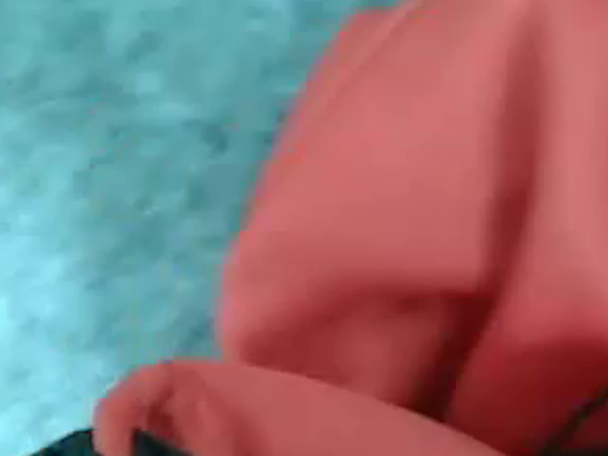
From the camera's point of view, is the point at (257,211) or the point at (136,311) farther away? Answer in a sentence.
The point at (136,311) is further away.
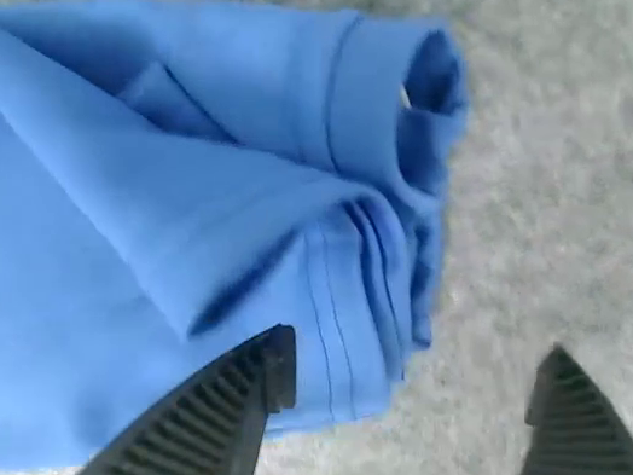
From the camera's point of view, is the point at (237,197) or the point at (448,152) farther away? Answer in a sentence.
The point at (448,152) is further away.
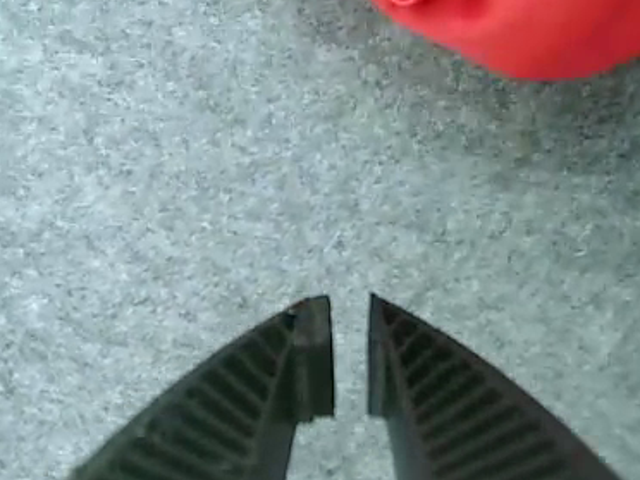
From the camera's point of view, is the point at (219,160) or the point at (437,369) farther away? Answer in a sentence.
The point at (219,160) is further away.
